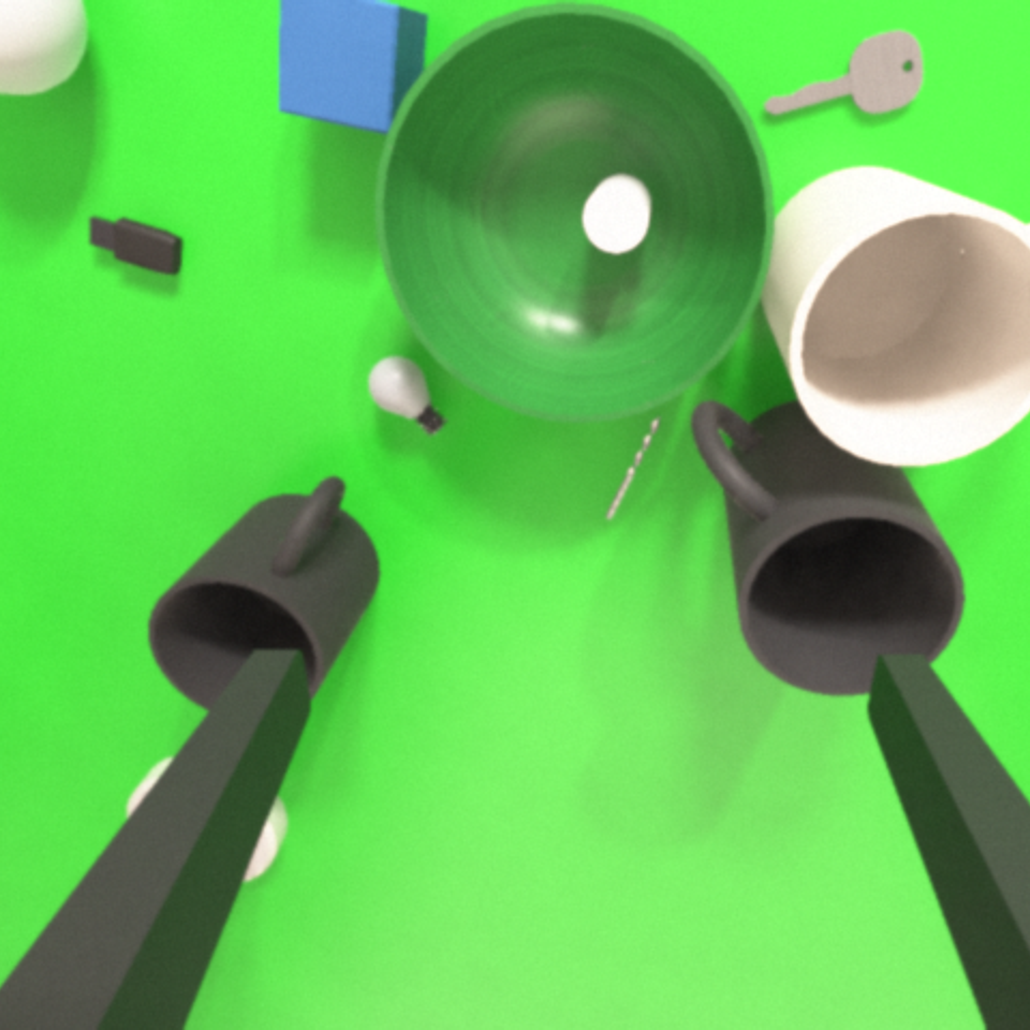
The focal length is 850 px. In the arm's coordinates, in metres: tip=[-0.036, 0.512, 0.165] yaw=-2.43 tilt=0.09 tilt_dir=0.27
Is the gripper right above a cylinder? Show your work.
Cylinder: at (616, 213)
Going straight down, the gripper lands at: (643, 303)
Error right in the image ≈ -0.009 m
Error up in the image ≈ 0.040 m
Image right, in the arm's axes = (cos(yaw), sin(yaw)) = (cos(-2.43), sin(-2.43)) = (-0.757, -0.653)
Image up, in the arm's axes = (-sin(yaw), cos(yaw)) = (0.653, -0.757)
Move = error right × image right + error up × image up = -0.009 × (-0.757, -0.653) + 0.040 × (0.653, -0.757) = (0.033, -0.024) m
Goal = tip + move = (-0.036, 0.512) + (0.033, -0.024) = (-0.003, 0.488) m
Length of the move = √(0.033² + (-0.024)²) = 0.041 m
Lined up (within 0.02 m)? 0.041 ≥ 0.02, so no
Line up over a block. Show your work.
Block: at (348, 61)
Going straight down, the gripper lands at: (643, 303)
Error right in the image ≈ -0.104 m
Error up in the image ≈ 0.088 m
Image right, in the arm's axes = (cos(yaw), sin(yaw)) = (cos(-2.43), sin(-2.43)) = (-0.757, -0.653)
Image up, in the arm's axes = (-sin(yaw), cos(yaw)) = (0.653, -0.757)
Move = error right × image right + error up × image up = -0.104 × (-0.757, -0.653) + 0.088 × (0.653, -0.757) = (0.136, 0.001) m
Goal = tip + move = (-0.036, 0.512) + (0.136, 0.001) = (0.100, 0.513) m
Length of the move = √(0.136² + 0.001²) = 0.136 m
Lined up before moving (within 0.02 m)? 0.136 ≥ 0.02, so no
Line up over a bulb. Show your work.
Bulb: at (404, 393)
Going straight down, the gripper lands at: (643, 303)
Error right in the image ≈ -0.102 m
Error up in the image ≈ -0.039 m
Image right, in the arm's axes = (cos(yaw), sin(yaw)) = (cos(-2.43), sin(-2.43)) = (-0.757, -0.653)
Image up, in the arm's axes = (-sin(yaw), cos(yaw)) = (0.653, -0.757)
Move = error right × image right + error up × image up = -0.102 × (-0.757, -0.653) + (-0.039) × (0.653, -0.757) = (0.052, 0.096) m
Goal = tip + move = (-0.036, 0.512) + (0.052, 0.096) = (0.016, 0.608) m
Length of the move = √(0.052² + 0.096²) = 0.109 m
Lined up before moving (within 0.02 m)? 0.109 ≥ 0.02, so no
